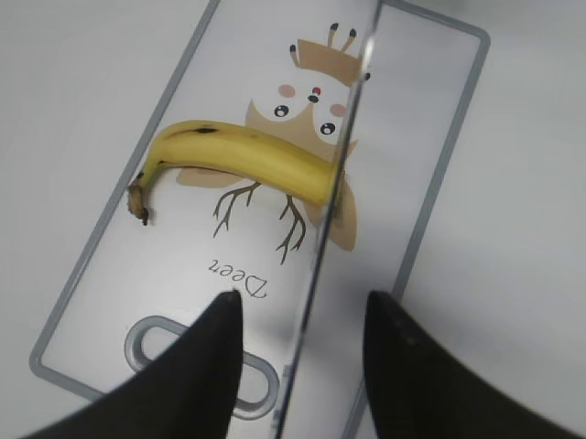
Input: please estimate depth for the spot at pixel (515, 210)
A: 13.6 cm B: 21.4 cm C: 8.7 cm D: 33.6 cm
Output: D
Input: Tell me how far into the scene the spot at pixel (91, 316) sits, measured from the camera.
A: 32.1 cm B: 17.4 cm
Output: A
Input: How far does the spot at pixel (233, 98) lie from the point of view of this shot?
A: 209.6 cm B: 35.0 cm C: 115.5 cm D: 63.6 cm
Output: B
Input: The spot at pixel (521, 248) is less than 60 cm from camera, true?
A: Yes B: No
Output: A
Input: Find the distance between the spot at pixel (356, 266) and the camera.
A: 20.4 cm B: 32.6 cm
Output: B
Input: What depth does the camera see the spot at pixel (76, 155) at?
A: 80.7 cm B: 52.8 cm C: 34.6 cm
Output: C
